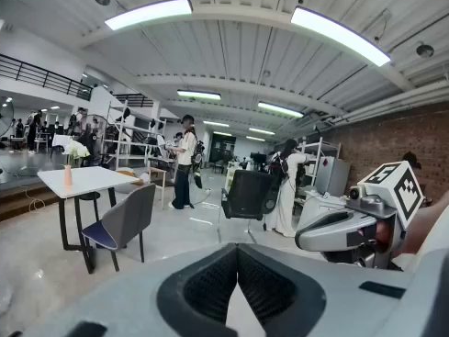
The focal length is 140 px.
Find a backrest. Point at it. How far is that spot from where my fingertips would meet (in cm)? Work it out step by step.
Where the fingertips would meet: pixel (244, 239), depth ≈ 11.0 cm
Backrest: pixel (251, 185), depth ≈ 153.0 cm
Ahead = object depth − fingertip depth = 153.0 − 11.0 = 142.0 cm
Right of the fingertips ≈ 16.7 cm
Down from the fingertips ≈ 6.3 cm
Distance = √(ahead² + right² + down²) = √(142.0² + 16.7² + 6.3²) = 143.1 cm
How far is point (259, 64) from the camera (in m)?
2.196
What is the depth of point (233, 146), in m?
4.973
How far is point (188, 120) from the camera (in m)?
2.219
